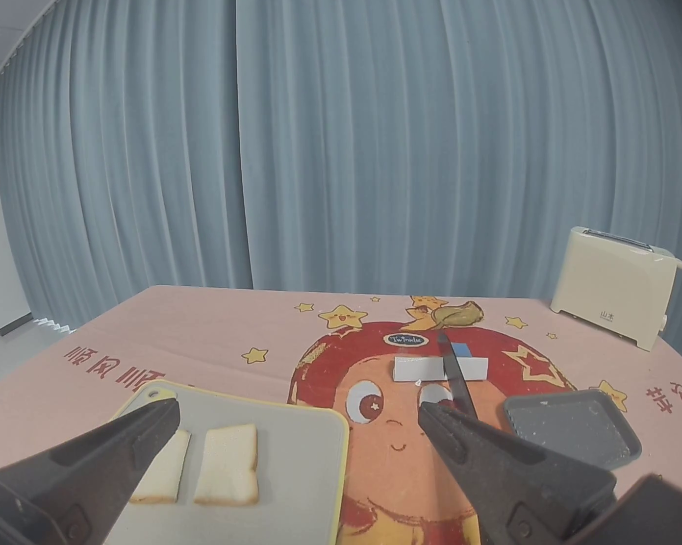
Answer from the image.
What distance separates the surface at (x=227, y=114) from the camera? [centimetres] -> 85.7
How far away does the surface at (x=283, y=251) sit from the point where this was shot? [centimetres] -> 104.0
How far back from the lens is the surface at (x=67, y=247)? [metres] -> 1.184
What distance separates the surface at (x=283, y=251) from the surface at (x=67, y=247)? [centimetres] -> 170.0
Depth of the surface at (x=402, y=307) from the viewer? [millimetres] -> 468
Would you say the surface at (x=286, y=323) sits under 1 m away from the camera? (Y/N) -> Y
